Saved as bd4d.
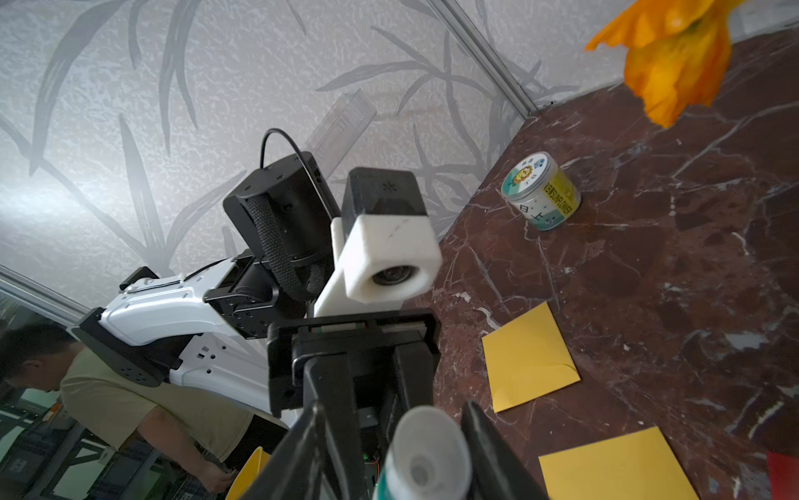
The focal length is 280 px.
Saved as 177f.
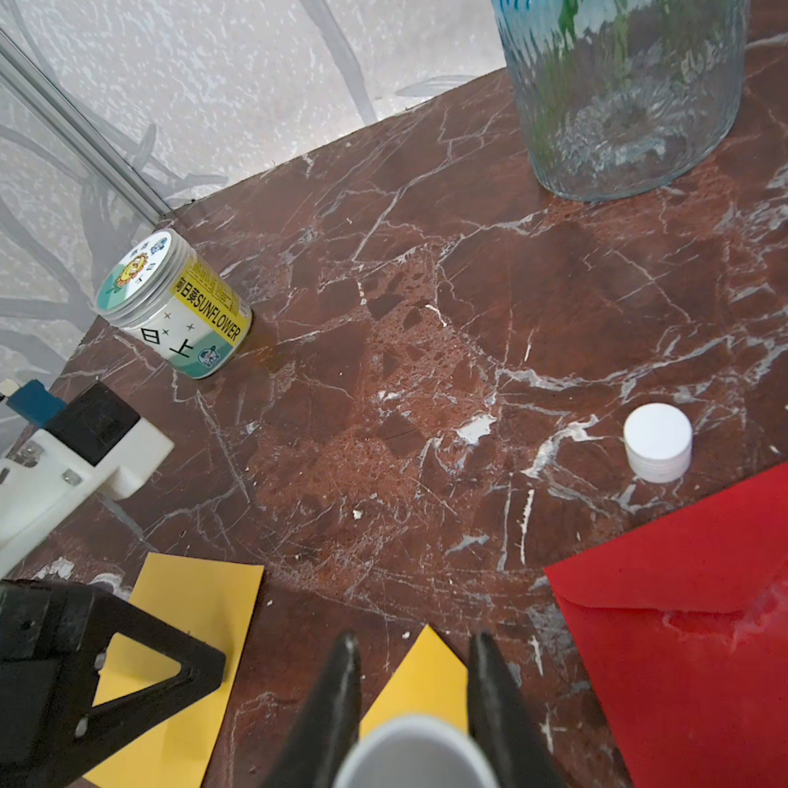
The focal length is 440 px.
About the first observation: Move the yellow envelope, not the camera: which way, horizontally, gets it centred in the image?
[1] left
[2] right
1

